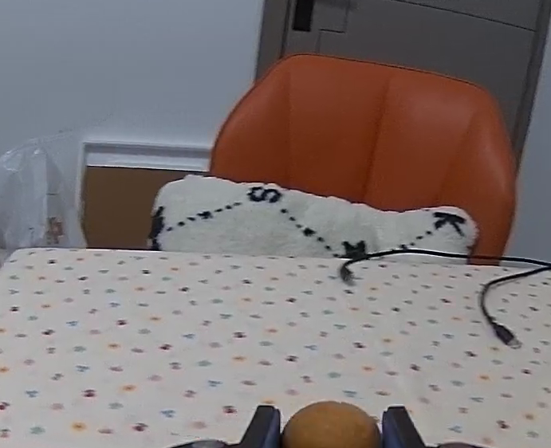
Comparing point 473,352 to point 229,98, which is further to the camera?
point 229,98

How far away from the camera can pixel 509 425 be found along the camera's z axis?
0.35m

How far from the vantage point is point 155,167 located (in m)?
1.66

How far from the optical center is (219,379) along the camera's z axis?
0.38 m

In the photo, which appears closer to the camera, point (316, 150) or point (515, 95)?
point (316, 150)

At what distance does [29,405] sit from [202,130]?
4.795 feet

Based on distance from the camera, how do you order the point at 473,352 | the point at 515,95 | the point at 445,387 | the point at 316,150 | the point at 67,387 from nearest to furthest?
the point at 67,387 < the point at 445,387 < the point at 473,352 < the point at 316,150 < the point at 515,95

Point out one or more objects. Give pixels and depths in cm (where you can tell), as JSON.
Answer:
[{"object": "dotted tablecloth", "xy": [183, 338], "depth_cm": 42.0}, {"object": "orange chair", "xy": [366, 147], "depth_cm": 95.9}, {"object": "black cable", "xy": [504, 333]}, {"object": "small brown round fruit", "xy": [332, 446], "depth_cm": 12.5}, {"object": "white cushion", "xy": [310, 222], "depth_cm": 85.5}]

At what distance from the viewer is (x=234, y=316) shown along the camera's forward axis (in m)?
0.46

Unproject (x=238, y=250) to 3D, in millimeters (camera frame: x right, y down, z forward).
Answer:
(-52, 37, 835)

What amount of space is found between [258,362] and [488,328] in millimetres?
205

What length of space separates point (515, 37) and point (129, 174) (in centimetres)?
124.3

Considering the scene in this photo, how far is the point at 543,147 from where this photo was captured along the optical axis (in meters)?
1.70

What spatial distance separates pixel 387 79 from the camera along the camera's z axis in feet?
3.17

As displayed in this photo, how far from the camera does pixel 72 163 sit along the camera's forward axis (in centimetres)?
168.2

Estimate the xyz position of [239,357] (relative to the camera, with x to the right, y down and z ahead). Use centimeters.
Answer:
(-2.6, 9.2, 40.6)

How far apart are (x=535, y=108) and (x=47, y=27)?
1517 millimetres

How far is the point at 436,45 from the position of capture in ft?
5.56
